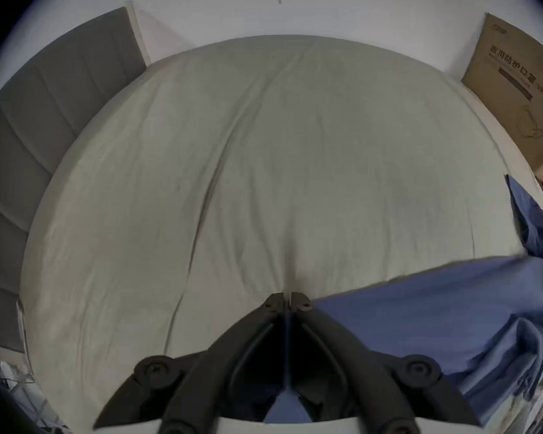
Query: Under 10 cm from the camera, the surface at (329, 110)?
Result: No.
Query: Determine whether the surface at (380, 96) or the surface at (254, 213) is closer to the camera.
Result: The surface at (254, 213).
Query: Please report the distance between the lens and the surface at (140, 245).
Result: 14.8 cm.
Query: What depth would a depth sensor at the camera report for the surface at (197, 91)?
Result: 27.2 cm.
